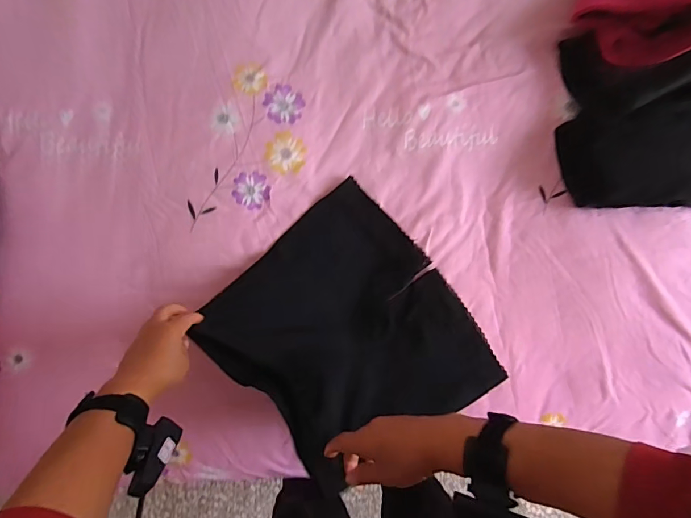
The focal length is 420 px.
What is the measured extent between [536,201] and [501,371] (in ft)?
0.980

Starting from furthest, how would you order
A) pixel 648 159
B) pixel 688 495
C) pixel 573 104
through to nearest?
1. pixel 573 104
2. pixel 648 159
3. pixel 688 495

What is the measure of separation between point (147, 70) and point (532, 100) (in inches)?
26.35

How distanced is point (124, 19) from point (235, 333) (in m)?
0.573

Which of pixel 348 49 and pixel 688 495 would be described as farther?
pixel 348 49

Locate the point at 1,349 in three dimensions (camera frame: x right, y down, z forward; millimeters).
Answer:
(-528, 138, 652)

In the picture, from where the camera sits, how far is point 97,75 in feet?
2.344

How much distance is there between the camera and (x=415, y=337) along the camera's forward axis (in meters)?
0.689

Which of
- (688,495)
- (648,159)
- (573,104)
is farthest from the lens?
(573,104)

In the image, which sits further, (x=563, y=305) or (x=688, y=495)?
(x=563, y=305)

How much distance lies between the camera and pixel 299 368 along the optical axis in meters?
0.621

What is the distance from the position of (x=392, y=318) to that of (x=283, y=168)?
0.306 meters

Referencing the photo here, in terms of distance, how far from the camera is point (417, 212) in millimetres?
724

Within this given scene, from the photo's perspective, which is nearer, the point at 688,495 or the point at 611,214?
the point at 688,495

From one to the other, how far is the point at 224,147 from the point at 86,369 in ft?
1.343

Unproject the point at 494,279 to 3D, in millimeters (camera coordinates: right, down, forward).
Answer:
(253, 35, 721)

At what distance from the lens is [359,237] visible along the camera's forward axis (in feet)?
2.322

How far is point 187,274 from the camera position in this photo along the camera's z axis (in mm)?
693

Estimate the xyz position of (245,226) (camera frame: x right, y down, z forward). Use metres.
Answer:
(-0.164, -0.053, 0.696)

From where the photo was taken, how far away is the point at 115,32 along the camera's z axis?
722 millimetres

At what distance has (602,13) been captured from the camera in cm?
67.8

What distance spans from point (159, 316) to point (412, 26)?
634 mm

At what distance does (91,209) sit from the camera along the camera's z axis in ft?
2.288
